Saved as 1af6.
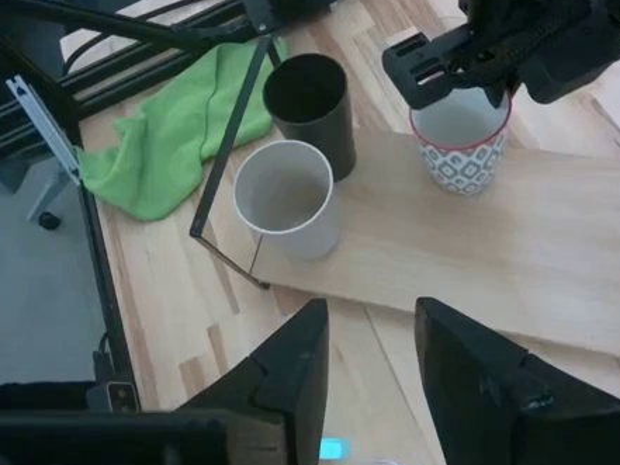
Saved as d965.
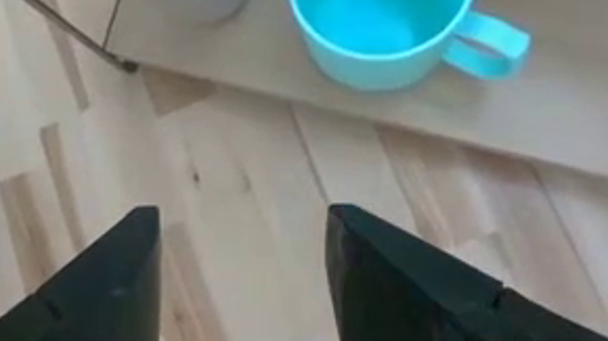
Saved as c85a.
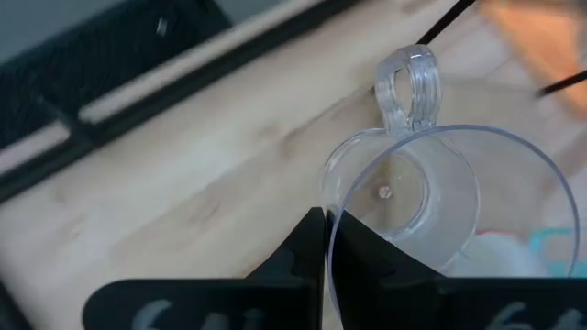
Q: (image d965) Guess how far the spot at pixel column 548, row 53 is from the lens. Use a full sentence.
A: In camera coordinates, the spot at pixel column 548, row 53 has a depth of 16.0 inches.
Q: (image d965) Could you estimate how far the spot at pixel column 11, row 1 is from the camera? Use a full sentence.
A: The range from the camera to the spot at pixel column 11, row 1 is 19.3 inches.
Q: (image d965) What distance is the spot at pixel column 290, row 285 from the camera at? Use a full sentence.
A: The camera sees the spot at pixel column 290, row 285 at a depth of 17.6 inches.
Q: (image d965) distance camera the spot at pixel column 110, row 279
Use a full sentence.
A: The spot at pixel column 110, row 279 lies at roughly 3.0 inches from the camera.
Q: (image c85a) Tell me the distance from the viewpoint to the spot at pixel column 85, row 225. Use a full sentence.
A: The distance from the camera to the spot at pixel column 85, row 225 is 12.0 inches.
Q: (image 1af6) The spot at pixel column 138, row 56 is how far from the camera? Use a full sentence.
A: Along the camera's viewing axis, the spot at pixel column 138, row 56 is 27.4 inches out.
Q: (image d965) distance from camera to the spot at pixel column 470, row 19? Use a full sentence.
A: The distance from the camera to the spot at pixel column 470, row 19 is 13.1 inches.
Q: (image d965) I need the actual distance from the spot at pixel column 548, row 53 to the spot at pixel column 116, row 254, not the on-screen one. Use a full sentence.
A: Measured point to point, the spot at pixel column 548, row 53 and the spot at pixel column 116, row 254 are 14.5 inches apart.
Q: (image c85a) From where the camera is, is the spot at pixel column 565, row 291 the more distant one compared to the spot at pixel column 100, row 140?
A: no
